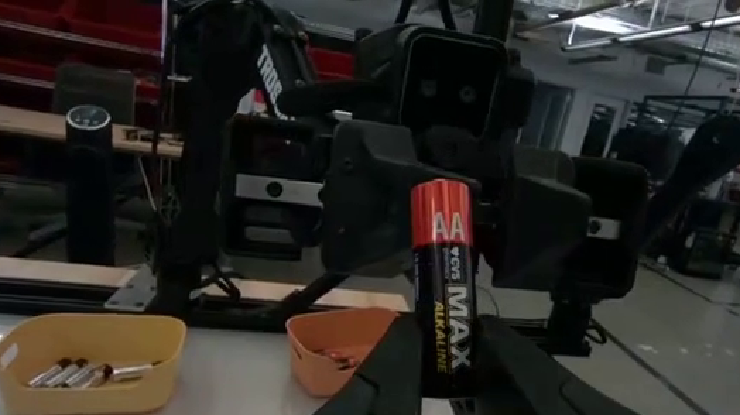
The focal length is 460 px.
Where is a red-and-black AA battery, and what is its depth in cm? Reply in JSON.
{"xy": [439, 288], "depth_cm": 10.4}
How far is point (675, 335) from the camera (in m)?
3.232
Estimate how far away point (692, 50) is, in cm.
497.5
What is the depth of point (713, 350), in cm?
309.7
